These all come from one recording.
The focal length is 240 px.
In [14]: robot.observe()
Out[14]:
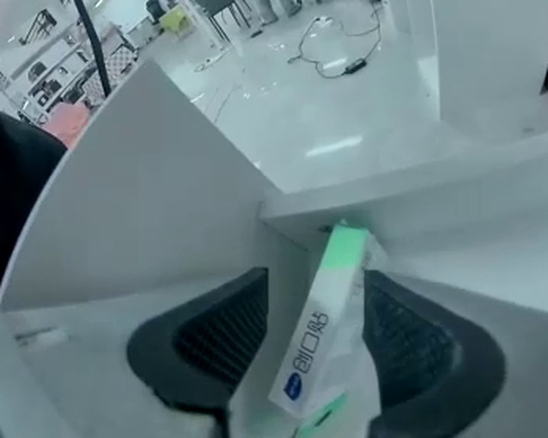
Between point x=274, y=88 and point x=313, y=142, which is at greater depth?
point x=274, y=88
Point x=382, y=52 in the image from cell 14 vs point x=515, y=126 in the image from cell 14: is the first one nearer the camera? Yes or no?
no
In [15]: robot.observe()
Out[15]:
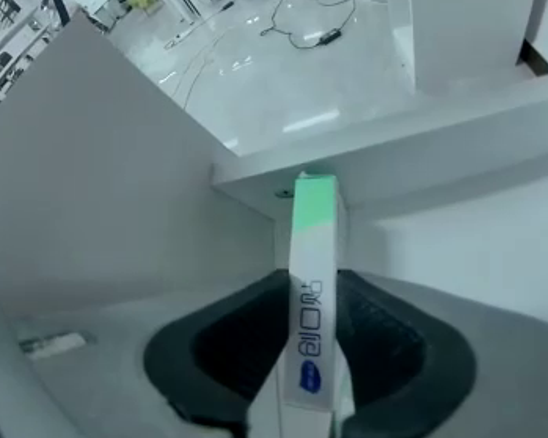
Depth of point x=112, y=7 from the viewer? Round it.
371 centimetres
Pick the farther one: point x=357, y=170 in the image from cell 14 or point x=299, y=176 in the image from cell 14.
point x=299, y=176 in the image from cell 14
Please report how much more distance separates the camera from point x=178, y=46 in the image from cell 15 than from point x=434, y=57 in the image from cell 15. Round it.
138 centimetres
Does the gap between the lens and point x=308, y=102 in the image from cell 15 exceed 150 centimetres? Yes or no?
no
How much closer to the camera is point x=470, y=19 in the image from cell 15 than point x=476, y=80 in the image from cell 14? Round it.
13 centimetres
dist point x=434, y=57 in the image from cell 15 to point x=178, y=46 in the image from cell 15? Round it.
240 centimetres
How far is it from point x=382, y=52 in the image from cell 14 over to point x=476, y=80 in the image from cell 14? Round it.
76 centimetres
